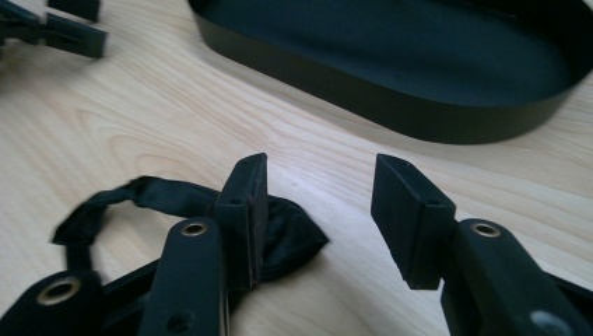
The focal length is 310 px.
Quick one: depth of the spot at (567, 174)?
Approximately 15.4 centimeters.
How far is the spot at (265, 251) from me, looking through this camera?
13.3 centimeters.
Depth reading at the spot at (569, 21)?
It's 19.2 centimeters away.
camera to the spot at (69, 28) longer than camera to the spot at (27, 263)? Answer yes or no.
yes
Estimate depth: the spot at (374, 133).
It's about 18.0 centimeters away.
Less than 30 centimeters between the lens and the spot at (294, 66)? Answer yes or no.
yes
